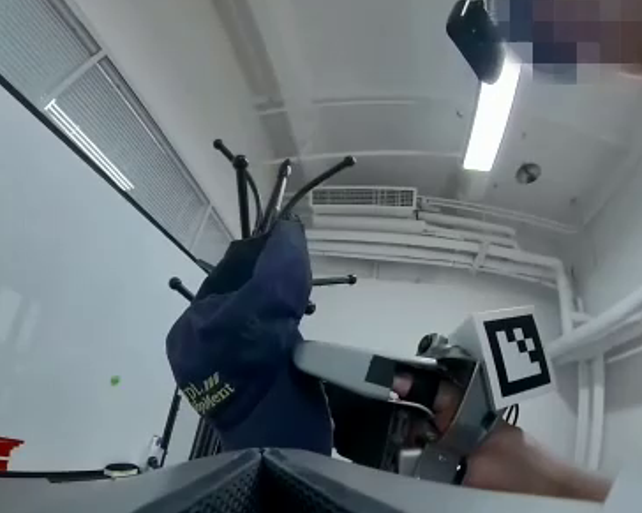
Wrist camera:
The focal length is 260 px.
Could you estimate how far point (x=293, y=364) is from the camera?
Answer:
18.8cm.
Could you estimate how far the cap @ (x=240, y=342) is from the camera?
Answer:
17.6cm.
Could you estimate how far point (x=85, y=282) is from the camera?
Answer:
57.2cm.
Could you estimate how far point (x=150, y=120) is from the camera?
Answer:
120.4cm.
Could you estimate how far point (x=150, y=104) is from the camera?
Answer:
119.2cm.
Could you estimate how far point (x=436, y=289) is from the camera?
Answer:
265.3cm.
